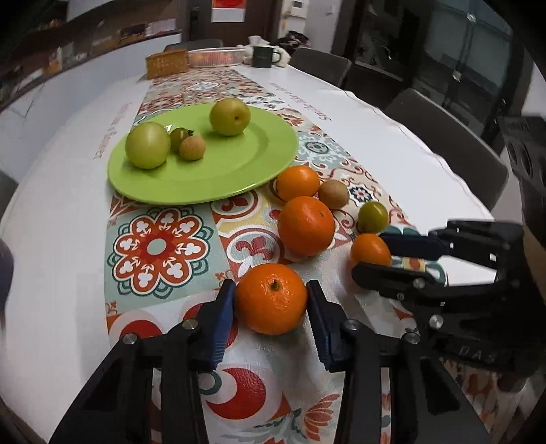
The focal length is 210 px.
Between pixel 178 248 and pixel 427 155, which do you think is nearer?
pixel 178 248

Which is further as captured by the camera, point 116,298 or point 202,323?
point 116,298

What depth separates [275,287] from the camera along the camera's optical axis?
101 millimetres

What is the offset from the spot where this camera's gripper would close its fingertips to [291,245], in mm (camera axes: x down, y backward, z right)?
(-26, -4, 14)

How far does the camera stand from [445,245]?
0.106 m

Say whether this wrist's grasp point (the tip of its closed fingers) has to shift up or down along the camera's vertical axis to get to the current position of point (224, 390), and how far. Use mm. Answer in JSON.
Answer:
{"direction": "down", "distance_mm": 55}

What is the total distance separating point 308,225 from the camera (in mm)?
129

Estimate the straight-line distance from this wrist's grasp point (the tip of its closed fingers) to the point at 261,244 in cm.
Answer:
3.6

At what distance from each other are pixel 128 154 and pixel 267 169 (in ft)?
0.448

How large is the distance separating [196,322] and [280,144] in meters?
0.195

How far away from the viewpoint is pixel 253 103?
336mm

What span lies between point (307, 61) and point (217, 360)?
3.270ft

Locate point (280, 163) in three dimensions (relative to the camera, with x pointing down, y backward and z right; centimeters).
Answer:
(-6.3, -18.6, 0.9)

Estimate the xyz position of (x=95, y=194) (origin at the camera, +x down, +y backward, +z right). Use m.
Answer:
(-0.042, -0.168, -0.192)

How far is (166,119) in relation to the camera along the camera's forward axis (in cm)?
23.9

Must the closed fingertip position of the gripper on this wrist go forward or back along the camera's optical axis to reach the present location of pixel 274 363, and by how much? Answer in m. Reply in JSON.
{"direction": "back", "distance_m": 0.025}

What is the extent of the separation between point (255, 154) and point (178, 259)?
0.135 meters

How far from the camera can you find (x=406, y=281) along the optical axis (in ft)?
0.320

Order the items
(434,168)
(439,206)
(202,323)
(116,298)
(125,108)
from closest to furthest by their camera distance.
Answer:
(202,323), (116,298), (439,206), (434,168), (125,108)

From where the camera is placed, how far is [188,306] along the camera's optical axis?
0.395 ft

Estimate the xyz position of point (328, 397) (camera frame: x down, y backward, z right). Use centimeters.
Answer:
(9.8, -9.4, 3.5)

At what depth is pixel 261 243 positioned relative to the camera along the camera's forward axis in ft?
0.511

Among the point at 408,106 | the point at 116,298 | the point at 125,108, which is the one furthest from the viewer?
the point at 408,106

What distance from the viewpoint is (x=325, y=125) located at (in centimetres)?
30.7

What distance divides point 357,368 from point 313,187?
0.140 m

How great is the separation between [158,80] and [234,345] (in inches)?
30.85

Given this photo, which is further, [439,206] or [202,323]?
[439,206]
